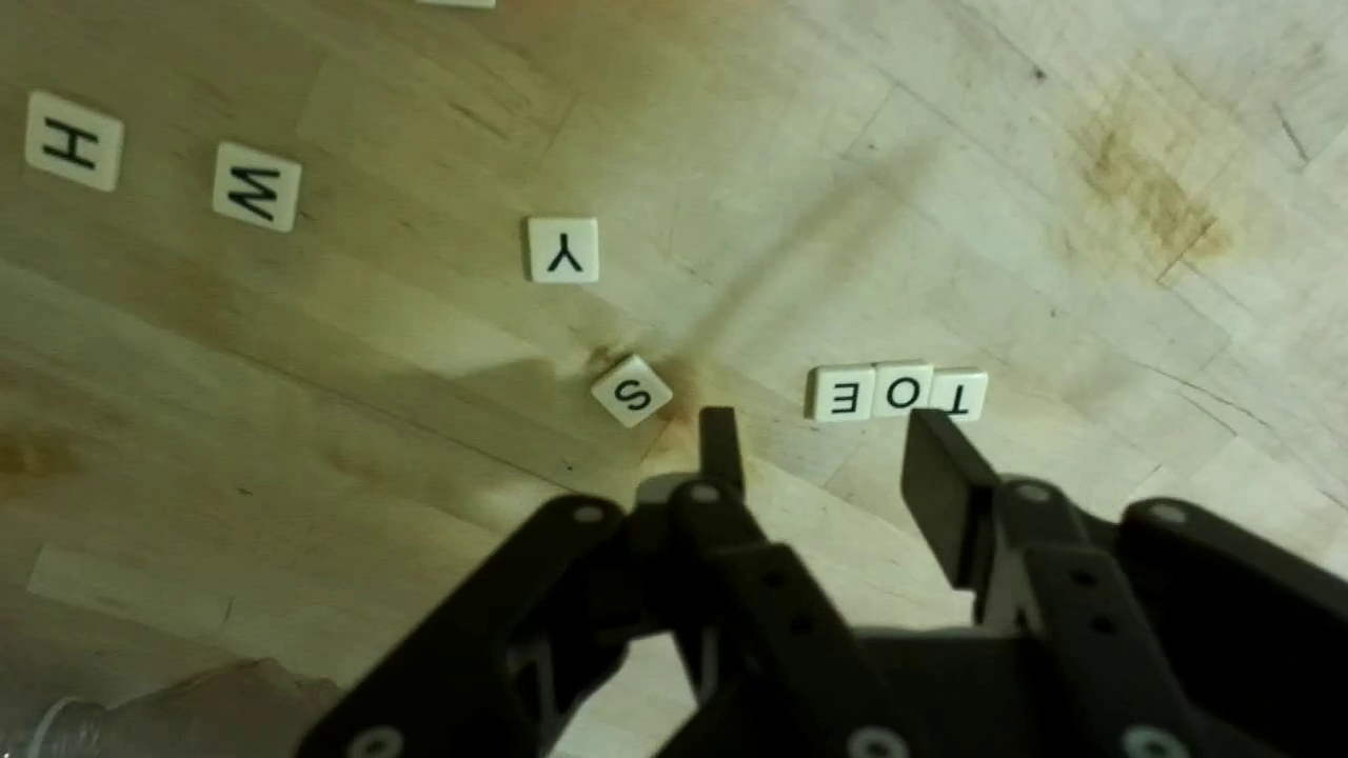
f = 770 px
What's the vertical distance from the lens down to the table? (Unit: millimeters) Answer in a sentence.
The lens's height over the table is 210 millimeters.
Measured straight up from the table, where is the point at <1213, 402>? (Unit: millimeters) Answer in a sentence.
The point at <1213, 402> is 0 millimeters above the table.
